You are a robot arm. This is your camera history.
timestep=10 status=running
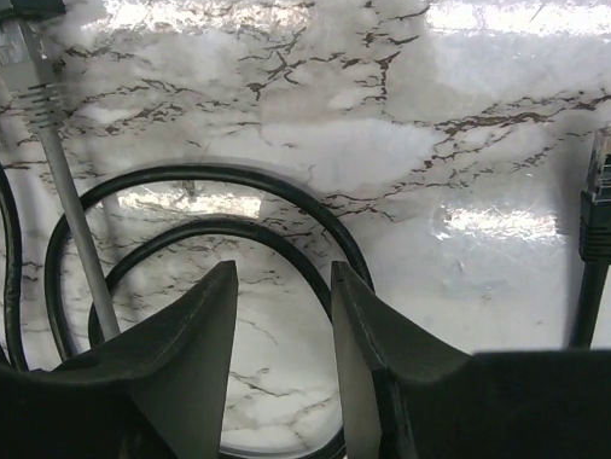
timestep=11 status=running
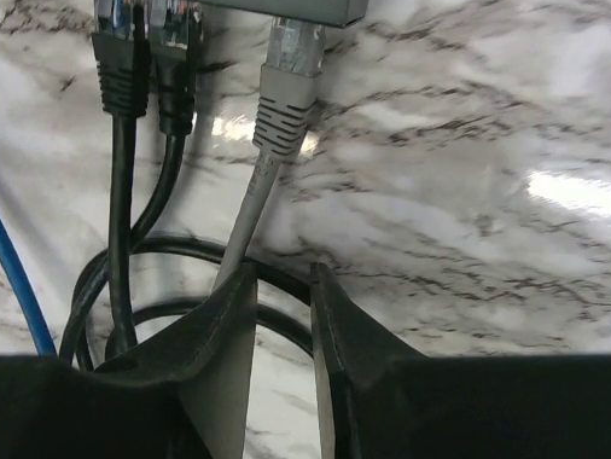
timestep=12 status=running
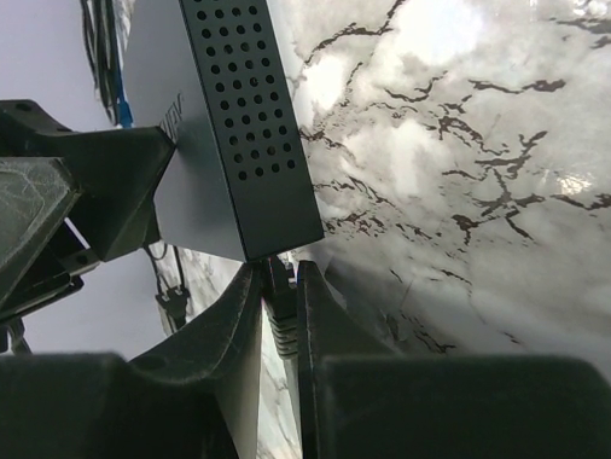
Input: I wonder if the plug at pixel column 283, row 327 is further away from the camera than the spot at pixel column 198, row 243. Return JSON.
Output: {"answer": false}
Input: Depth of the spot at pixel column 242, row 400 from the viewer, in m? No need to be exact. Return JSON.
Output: {"answer_m": 0.09}
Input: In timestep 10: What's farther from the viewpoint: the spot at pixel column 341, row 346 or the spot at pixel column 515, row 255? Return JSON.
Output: {"answer": "spot at pixel column 515, row 255"}
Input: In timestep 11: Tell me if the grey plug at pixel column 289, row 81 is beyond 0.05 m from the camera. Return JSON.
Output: {"answer": true}
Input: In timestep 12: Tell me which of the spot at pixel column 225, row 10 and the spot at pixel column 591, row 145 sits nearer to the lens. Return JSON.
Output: {"answer": "spot at pixel column 591, row 145"}
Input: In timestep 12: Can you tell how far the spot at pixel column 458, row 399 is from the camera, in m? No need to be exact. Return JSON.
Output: {"answer_m": 0.03}
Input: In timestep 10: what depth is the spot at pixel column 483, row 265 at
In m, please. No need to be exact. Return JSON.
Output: {"answer_m": 0.16}
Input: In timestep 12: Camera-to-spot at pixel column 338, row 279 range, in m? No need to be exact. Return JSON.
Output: {"answer_m": 0.14}
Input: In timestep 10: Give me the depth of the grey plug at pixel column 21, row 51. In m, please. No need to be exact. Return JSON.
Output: {"answer_m": 0.14}
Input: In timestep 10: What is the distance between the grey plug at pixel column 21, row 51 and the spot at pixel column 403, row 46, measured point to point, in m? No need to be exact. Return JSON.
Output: {"answer_m": 0.12}
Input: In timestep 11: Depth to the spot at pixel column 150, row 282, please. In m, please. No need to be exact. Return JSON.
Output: {"answer_m": 0.17}
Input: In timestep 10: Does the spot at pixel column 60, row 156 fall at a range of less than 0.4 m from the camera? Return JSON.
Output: {"answer": true}
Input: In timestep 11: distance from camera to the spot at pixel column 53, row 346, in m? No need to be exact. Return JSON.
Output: {"answer_m": 0.19}
